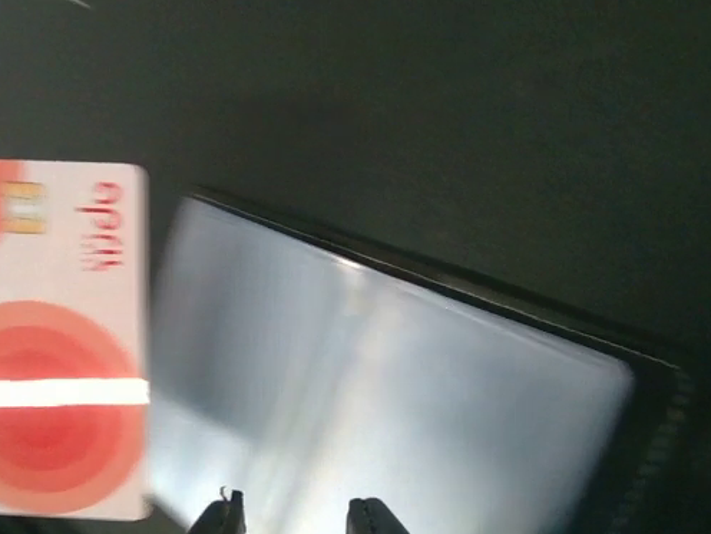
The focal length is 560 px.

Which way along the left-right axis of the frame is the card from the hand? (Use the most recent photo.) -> Left.
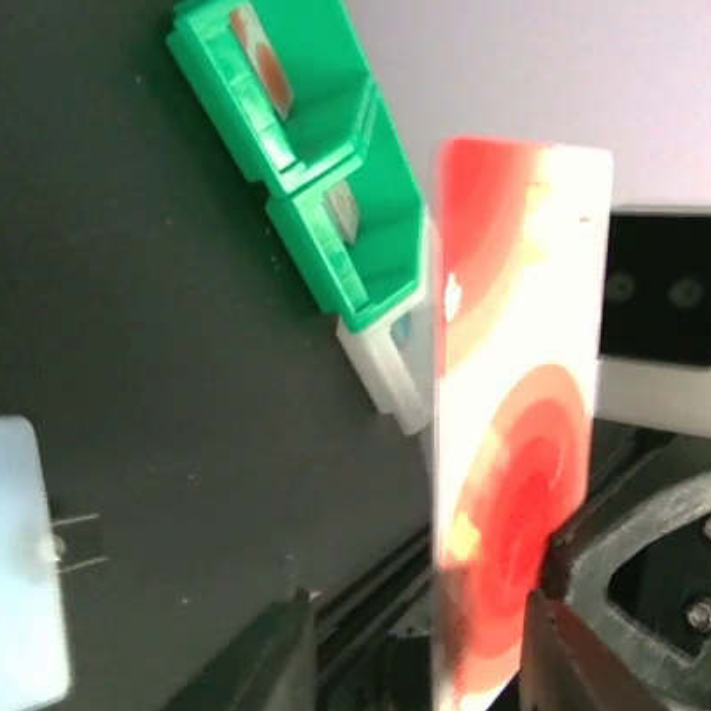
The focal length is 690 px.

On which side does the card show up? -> Right.
